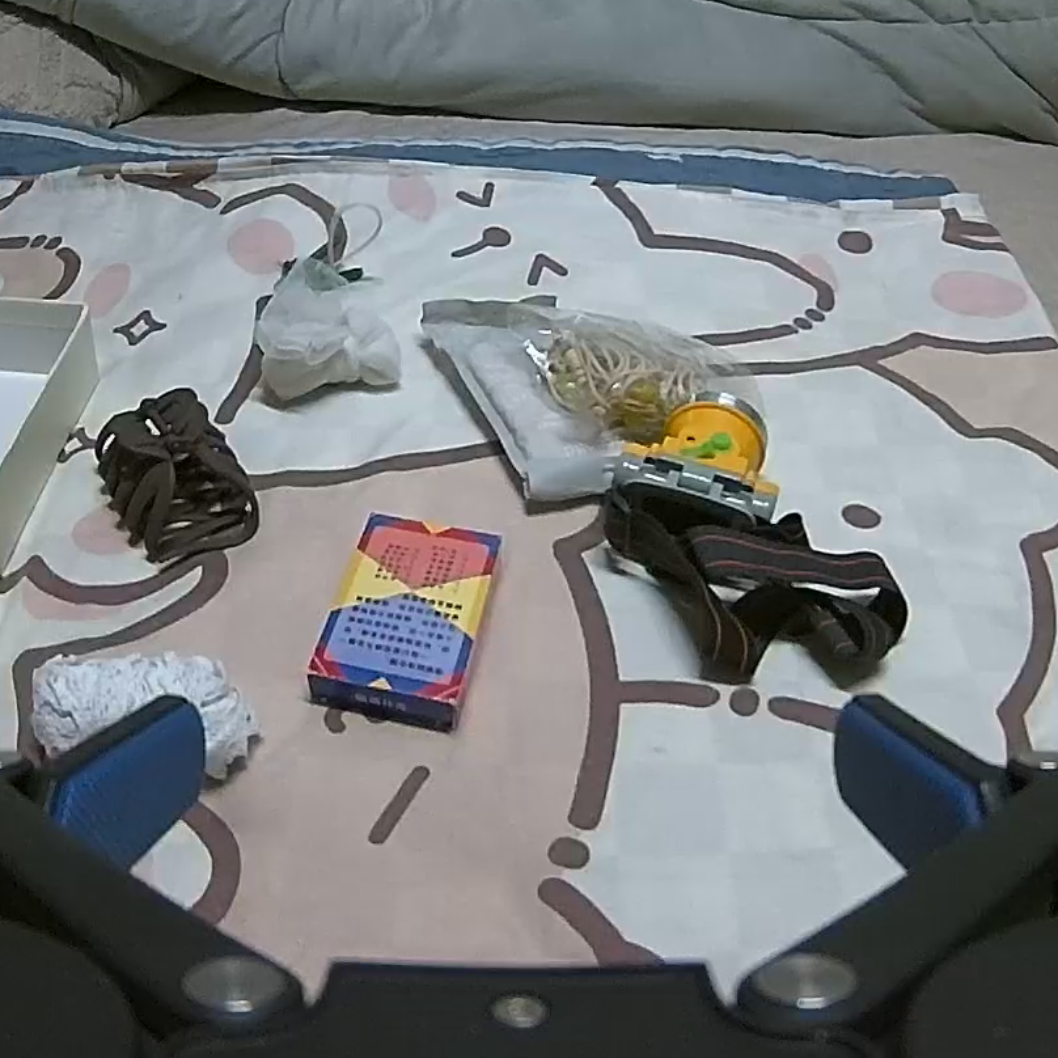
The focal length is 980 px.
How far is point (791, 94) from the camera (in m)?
0.777
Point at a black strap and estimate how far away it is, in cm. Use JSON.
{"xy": [845, 602], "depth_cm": 38.8}
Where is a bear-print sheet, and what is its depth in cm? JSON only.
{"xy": [612, 803], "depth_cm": 34.8}
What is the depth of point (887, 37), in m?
0.768
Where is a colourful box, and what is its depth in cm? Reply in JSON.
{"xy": [401, 631], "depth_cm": 38.1}
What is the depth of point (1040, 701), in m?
0.375
